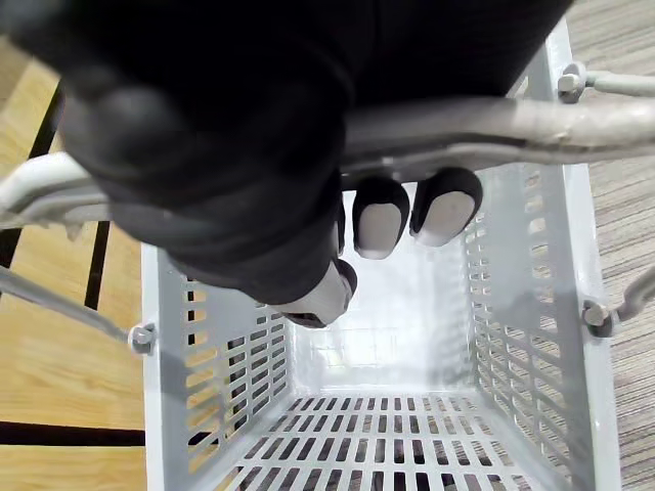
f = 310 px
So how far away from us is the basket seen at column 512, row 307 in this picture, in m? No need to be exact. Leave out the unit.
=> 0.25
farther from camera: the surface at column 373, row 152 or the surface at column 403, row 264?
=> surface at column 403, row 264
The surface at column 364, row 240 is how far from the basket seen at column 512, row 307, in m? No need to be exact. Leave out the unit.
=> 0.21
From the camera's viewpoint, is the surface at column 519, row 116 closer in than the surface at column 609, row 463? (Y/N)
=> Y
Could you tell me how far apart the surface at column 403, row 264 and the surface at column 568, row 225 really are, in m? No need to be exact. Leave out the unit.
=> 0.22
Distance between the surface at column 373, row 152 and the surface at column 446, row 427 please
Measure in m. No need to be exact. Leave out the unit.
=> 0.29
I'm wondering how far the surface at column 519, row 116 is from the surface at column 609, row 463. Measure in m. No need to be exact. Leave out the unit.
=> 0.19
